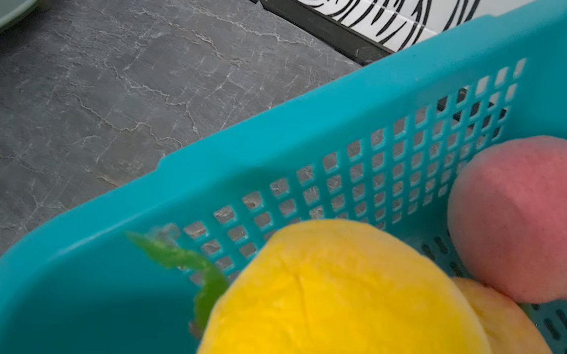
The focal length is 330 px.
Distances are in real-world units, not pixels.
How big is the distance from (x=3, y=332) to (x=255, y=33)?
234 millimetres

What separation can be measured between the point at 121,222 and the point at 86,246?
0.037 feet

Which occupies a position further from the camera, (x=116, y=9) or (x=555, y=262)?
(x=116, y=9)

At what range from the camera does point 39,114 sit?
27.3cm

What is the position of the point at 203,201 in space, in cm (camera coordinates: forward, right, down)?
(11.7, -2.5, 0.7)

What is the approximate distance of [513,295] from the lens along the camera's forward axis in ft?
0.427

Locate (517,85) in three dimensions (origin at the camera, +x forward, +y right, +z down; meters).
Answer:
(0.143, 0.114, -0.041)

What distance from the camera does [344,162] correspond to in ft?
0.424

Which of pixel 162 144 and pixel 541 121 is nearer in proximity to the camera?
pixel 541 121

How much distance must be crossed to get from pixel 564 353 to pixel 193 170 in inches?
7.70

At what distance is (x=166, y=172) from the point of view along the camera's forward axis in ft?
0.374

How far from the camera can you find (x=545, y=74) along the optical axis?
139 mm

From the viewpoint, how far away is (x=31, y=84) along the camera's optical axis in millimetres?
286

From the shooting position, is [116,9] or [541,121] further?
[116,9]

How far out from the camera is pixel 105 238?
0.367ft

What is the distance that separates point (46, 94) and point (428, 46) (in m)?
0.282

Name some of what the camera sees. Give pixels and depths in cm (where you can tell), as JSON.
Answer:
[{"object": "basket", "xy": [233, 161], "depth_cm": 11.3}, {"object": "yellow peach", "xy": [337, 337]}]

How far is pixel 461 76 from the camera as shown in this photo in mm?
120
